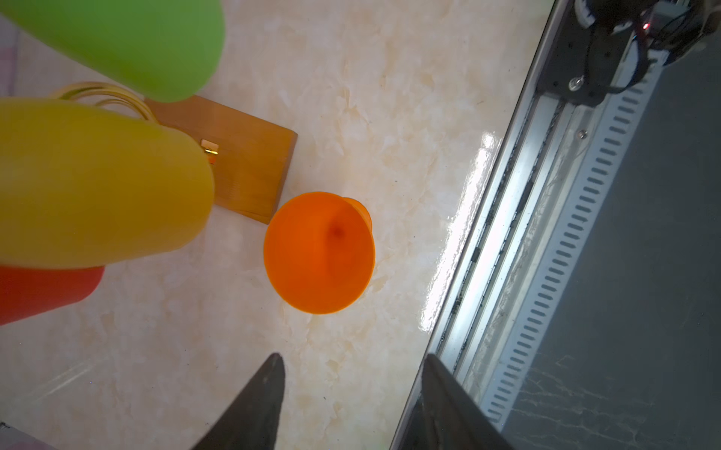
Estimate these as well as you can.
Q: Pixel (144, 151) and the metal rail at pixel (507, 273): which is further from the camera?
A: the metal rail at pixel (507, 273)
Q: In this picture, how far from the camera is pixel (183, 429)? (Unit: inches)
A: roughly 16 inches
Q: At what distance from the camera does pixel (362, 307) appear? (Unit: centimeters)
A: roughly 36 centimeters
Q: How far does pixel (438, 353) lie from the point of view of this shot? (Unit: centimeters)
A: roughly 36 centimeters
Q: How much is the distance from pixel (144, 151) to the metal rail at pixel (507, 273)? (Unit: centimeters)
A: roughly 38 centimeters
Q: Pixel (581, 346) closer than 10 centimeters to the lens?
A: no
